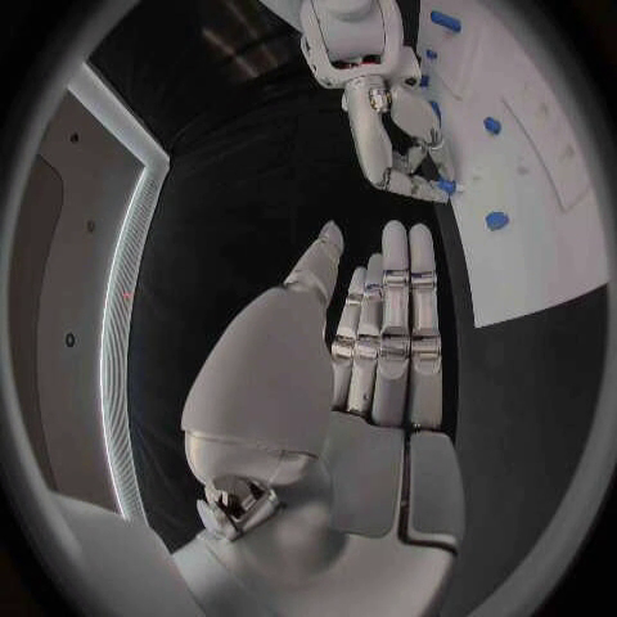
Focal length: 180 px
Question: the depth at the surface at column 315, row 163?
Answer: 794 millimeters, roughly.

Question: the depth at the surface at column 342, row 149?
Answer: 784 millimeters, roughly.

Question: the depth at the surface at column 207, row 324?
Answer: 754 millimeters, roughly.

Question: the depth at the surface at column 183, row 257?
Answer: 858 millimeters, roughly.

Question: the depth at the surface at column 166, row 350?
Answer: 780 millimeters, roughly.

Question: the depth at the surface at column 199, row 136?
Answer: 1065 millimeters, roughly.

